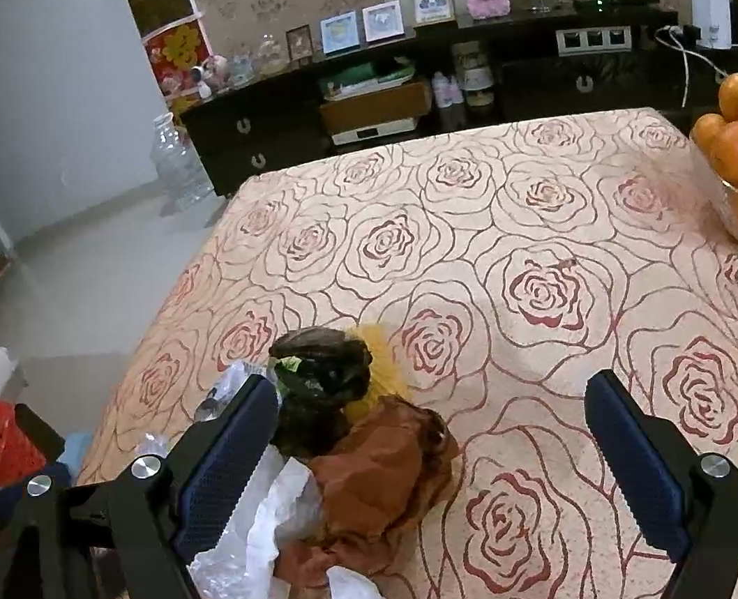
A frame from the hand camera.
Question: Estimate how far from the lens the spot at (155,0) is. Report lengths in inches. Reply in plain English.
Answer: Looking through the camera, the spot at (155,0) is about 55.7 inches away.

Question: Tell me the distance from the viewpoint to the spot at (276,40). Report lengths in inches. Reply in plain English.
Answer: The estimated depth of the spot at (276,40) from the camera is 49.4 inches.

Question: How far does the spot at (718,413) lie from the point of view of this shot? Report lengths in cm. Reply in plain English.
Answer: The camera sees the spot at (718,413) at a depth of 18.7 centimeters.

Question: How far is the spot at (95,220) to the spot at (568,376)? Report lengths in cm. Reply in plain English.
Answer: The real-world distance between the spot at (95,220) and the spot at (568,376) is approximately 283.1 centimeters.

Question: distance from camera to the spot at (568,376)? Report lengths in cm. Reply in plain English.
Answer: The estimated depth of the spot at (568,376) from the camera is 25.0 centimeters.

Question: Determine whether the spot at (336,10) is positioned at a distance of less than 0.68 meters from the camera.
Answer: nope

